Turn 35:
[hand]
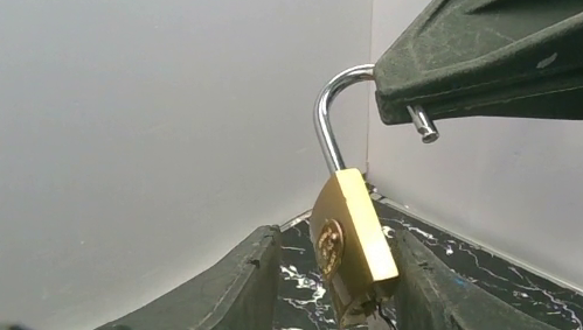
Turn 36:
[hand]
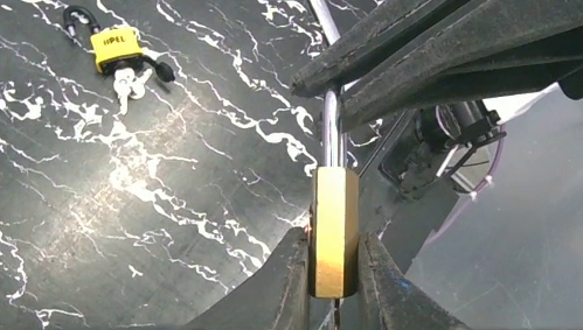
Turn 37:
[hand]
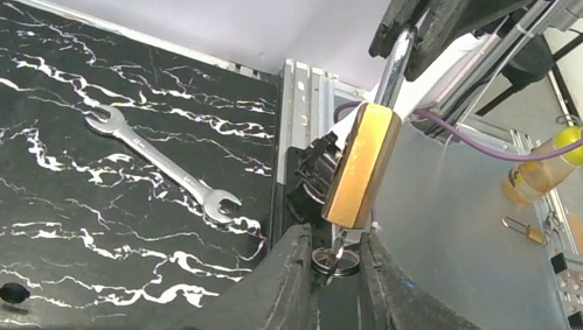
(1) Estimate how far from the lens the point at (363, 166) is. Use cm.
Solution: About 11.9 cm.
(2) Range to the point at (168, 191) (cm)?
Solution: About 63.3 cm.
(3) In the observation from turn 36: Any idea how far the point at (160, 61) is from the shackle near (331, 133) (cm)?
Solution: About 50.4 cm.
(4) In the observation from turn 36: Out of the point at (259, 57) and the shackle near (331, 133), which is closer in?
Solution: The shackle near (331, 133).
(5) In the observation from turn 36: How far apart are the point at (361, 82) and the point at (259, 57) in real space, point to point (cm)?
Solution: About 52.3 cm.
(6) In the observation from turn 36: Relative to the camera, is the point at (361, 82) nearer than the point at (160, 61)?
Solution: Yep.
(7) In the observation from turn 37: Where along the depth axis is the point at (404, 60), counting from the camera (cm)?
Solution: About 13.3 cm.
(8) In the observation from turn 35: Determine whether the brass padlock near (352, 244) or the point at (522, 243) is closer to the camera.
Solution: The brass padlock near (352, 244).
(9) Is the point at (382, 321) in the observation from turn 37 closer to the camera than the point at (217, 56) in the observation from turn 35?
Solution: Yep.
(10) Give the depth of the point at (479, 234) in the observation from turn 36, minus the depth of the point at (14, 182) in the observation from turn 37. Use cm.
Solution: 9.5 cm.
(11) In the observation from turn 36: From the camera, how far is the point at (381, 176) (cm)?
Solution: About 64.2 cm.
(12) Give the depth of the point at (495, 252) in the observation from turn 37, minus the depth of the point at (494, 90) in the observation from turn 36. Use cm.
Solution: 64.4 cm.
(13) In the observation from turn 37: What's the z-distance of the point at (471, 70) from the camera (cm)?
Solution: About 81.3 cm.
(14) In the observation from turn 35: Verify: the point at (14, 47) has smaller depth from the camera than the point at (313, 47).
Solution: Yep.
